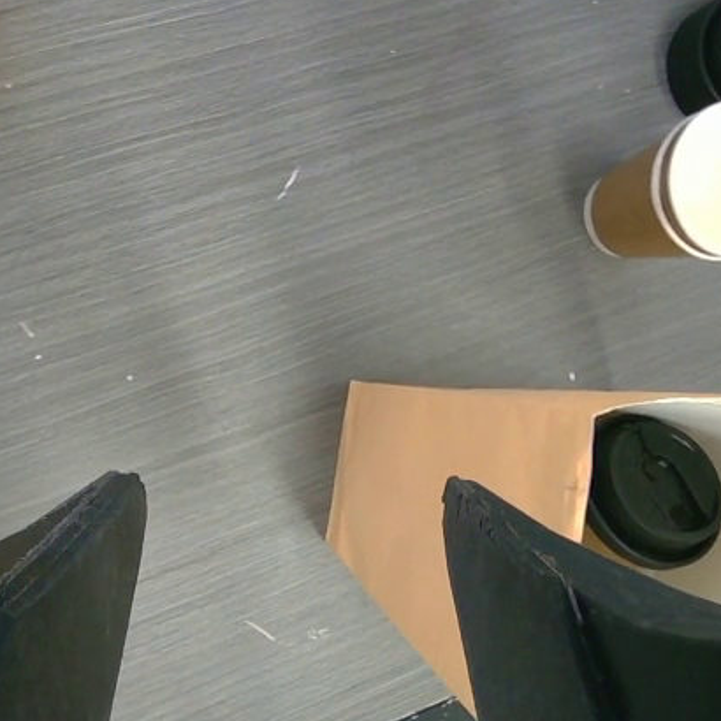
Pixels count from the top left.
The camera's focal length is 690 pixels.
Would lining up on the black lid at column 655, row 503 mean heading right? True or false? True
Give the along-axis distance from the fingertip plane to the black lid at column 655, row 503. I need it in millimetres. 109
